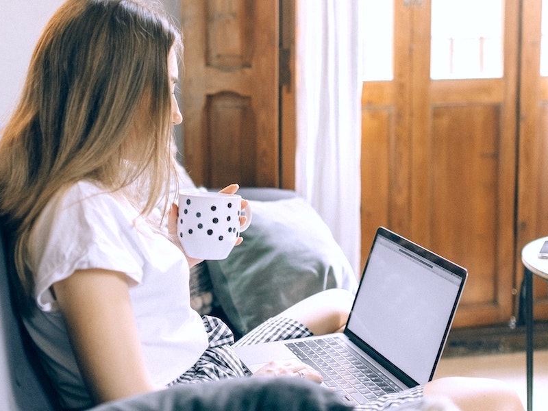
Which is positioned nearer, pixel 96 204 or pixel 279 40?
pixel 96 204

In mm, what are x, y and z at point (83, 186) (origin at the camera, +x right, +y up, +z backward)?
(-268, 27, -1013)

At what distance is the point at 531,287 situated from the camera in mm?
2159

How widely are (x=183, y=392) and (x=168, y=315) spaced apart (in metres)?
0.60

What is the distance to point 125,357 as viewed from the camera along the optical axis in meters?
0.93

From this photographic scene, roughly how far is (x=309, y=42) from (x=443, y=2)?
634 mm

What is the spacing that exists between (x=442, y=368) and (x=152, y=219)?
187 cm

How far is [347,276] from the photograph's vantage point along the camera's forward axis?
209 cm

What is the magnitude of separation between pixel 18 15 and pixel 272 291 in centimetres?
134

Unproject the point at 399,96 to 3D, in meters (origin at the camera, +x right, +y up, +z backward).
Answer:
(0.51, 0.44, -2.90)

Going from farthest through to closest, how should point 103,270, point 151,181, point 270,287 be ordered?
point 270,287, point 151,181, point 103,270

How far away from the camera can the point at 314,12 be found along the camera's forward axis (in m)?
2.70

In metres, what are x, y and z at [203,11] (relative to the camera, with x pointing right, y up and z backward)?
(-0.25, 0.69, -2.56)

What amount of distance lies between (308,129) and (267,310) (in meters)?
0.98

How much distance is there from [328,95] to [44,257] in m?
1.91

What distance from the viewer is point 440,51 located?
9.67 feet

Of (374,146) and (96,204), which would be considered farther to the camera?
(374,146)

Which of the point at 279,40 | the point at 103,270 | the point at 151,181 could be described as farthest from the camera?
the point at 279,40

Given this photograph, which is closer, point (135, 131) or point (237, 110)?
point (135, 131)

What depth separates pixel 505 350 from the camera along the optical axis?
9.76 feet

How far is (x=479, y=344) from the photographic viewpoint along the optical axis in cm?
301

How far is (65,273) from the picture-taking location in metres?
0.93

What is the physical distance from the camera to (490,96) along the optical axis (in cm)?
295
